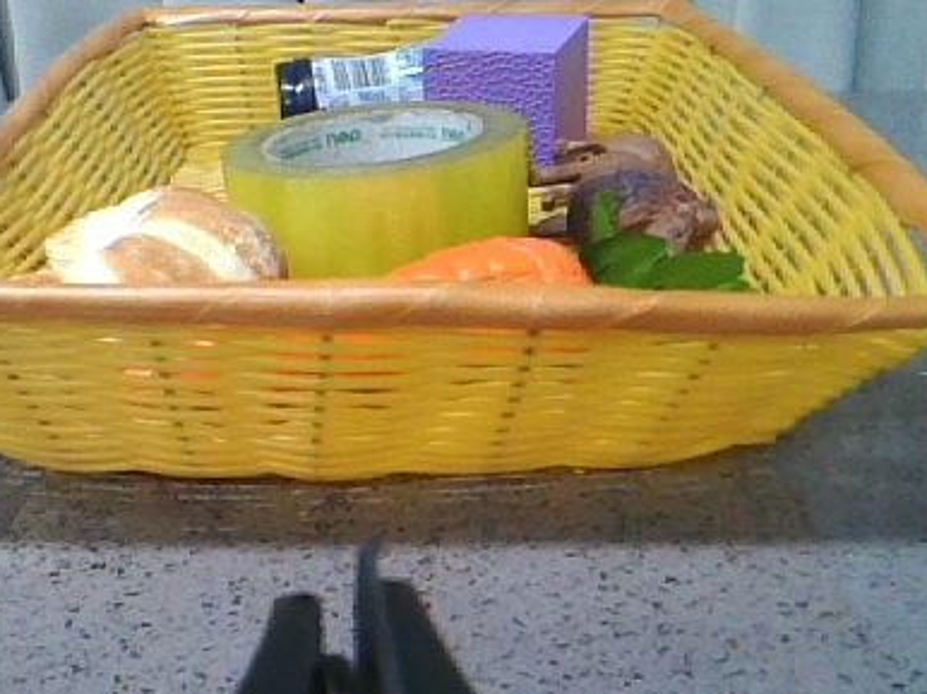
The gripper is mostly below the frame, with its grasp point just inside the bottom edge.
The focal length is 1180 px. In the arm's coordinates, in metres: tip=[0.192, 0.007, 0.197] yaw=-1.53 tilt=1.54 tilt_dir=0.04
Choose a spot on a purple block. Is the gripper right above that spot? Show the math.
Purple block: at (503, 61)
Where the gripper would land: below the image
Offset right in the image ≈ 0.069 m
Offset up in the image ≈ 0.421 m
Image right, in the arm's axes = (cos(yaw), sin(yaw)) = (cos(-1.53), sin(-1.53)) = (0.041, -0.999)
Image up, in the arm's axes = (-sin(yaw), cos(yaw)) = (0.999, 0.041)
Move = offset right · image right + offset up · image up = 0.069 · (0.041, -0.999) + 0.421 · (0.999, 0.041) = (0.423, -0.052) m
Target = tip + move = (0.192, 0.007) + (0.423, -0.052) = (0.615, -0.045) m
Length of the move = √(0.423² + (-0.052)²) = 0.426 m
Lined up (within 0.02 m)? 0.426 ≥ 0.02, so no
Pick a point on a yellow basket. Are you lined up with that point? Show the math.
Yellow basket: at (383, 397)
Where the gripper would land: below the image
Offset right in the image ≈ 0.006 m
Offset up in the image ≈ 0.157 m
Image right, in the arm's axes = (cos(yaw), sin(yaw)) = (cos(-1.53), sin(-1.53)) = (0.041, -0.999)
Image up, in the arm's axes = (-sin(yaw), cos(yaw)) = (0.999, 0.041)
Move = offset right · image right + offset up · image up = 0.006 · (0.041, -0.999) + 0.157 · (0.999, 0.041) = (0.157, 0.000) m
Target = tip + move = (0.192, 0.007) + (0.157, 0.000) = (0.349, 0.007) m
Length of the move = √(0.157² + 0.000²) = 0.157 m
Lined up (within 0.02 m)? 0.157 ≥ 0.02, so no
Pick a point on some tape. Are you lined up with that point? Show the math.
Tape: at (375, 183)
Where the gripper would land: below the image
Offset right in the image ≈ 0.010 m
Offset up in the image ≈ 0.276 m
Image right, in the arm's axes = (cos(yaw), sin(yaw)) = (cos(-1.53), sin(-1.53)) = (0.041, -0.999)
Image up, in the arm's axes = (-sin(yaw), cos(yaw)) = (0.999, 0.041)
Move = offset right · image right + offset up · image up = 0.010 · (0.041, -0.999) + 0.276 · (0.999, 0.041) = (0.276, 0.001) m
Target = tip + move = (0.192, 0.007) + (0.276, 0.001) = (0.468, 0.008) m
Length of the move = √(0.276² + 0.001²) = 0.276 m
Lined up (within 0.02 m)? 0.276 ≥ 0.02, so no
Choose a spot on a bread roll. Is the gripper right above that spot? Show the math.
Bread roll: at (162, 241)
Where the gripper would land: below the image
Offset right in the image ≈ -0.053 m
Offset up in the image ≈ 0.230 m
Image right, in the arm's axes = (cos(yaw), sin(yaw)) = (cos(-1.53), sin(-1.53)) = (0.041, -0.999)
Image up, in the arm's axes = (-sin(yaw), cos(yaw)) = (0.999, 0.041)
Move = offset right · image right + offset up · image up = -0.053 · (0.041, -0.999) + 0.230 · (0.999, 0.041) = (0.228, 0.062) m
Target = tip + move = (0.192, 0.007) + (0.228, 0.062) = (0.420, 0.069) m
Length of the move = √(0.228² + 0.062²) = 0.236 m
Lined up (within 0.02 m)? 0.236 ≥ 0.02, so no
